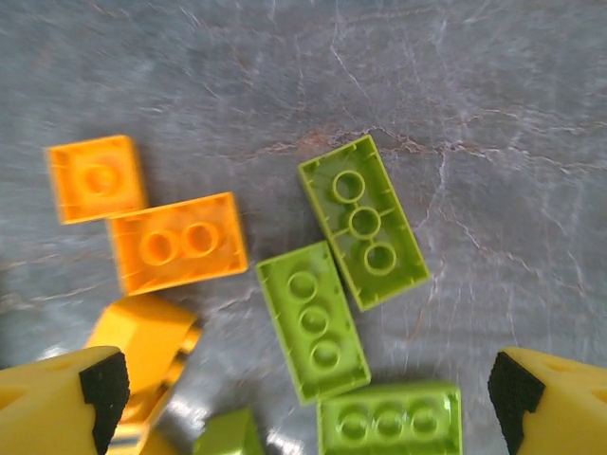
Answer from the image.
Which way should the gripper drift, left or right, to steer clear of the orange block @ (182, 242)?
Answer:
Right.
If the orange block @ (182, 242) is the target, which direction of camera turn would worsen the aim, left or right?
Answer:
Right.
